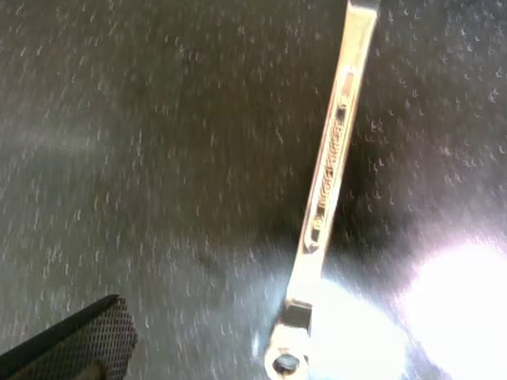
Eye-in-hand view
Along the gripper's forward direction, how far do the fingertips have left to the wrench seen at 333,159 (m)? Just the number.
=> 0.095
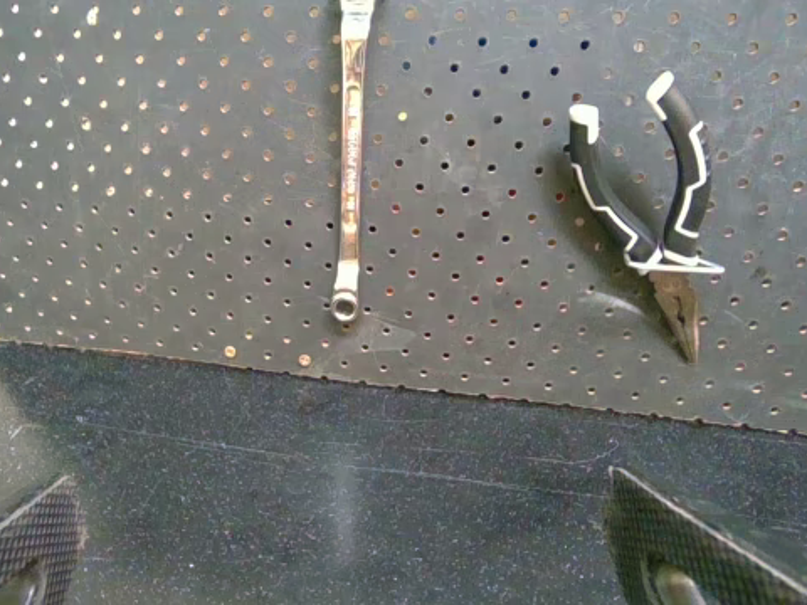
Along the gripper's forward direction, how far do the fingertips have left to the silver wrench seen at 348,160 (m)? Just the number.
=> 0.245
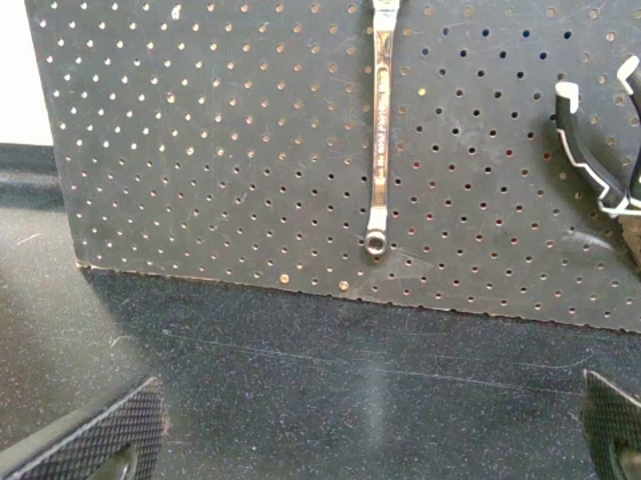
Along the gripper's forward direction, how far do the fingertips have left to the pegboard seen at 211,159 (m)? Just the number.
=> 0.266
